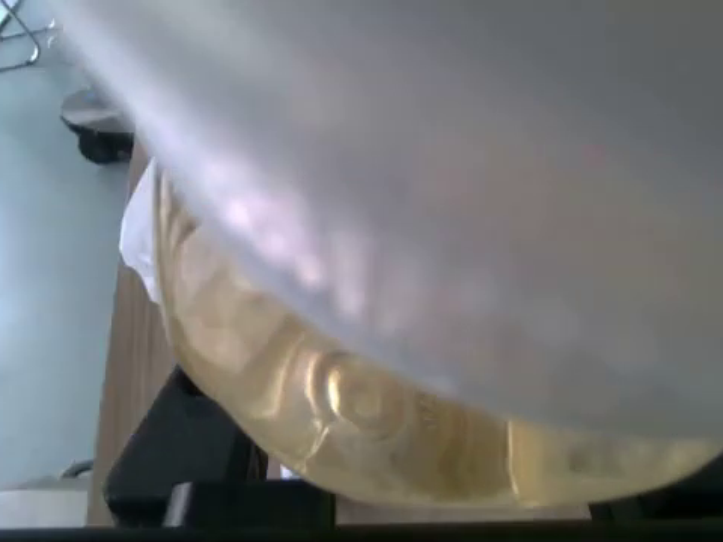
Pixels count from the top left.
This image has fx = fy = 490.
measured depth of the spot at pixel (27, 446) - 1.2 metres.
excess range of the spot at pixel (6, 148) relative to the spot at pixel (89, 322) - 0.6 metres.
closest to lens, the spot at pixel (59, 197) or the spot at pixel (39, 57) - The spot at pixel (59, 197).
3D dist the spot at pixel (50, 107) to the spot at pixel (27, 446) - 1.7 metres.
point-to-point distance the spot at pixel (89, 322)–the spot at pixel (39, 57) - 2.1 metres.
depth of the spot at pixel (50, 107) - 2.3 metres.
